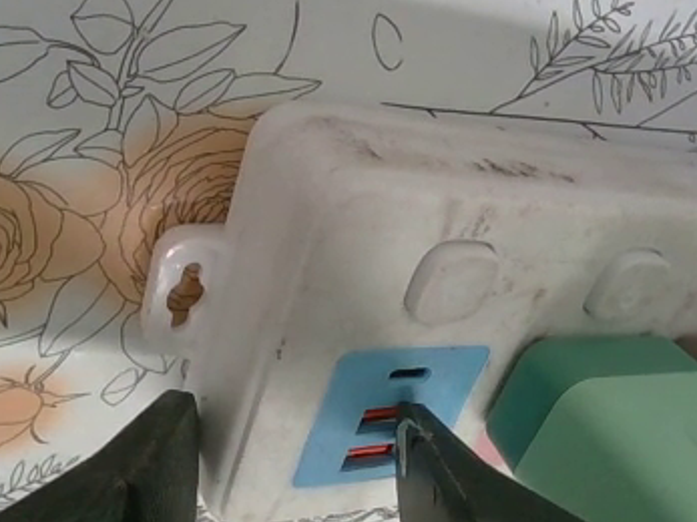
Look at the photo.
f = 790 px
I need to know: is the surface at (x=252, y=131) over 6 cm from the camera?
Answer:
yes
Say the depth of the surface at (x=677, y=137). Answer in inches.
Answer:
7.3 in or so.
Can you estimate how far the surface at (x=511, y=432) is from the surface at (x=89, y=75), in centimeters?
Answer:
approx 10.2 cm
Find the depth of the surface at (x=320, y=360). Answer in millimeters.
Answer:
The depth is 132 mm.
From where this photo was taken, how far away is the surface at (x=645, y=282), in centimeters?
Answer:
The depth is 15.5 cm.
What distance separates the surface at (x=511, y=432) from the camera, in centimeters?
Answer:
Estimated at 15.7 cm.
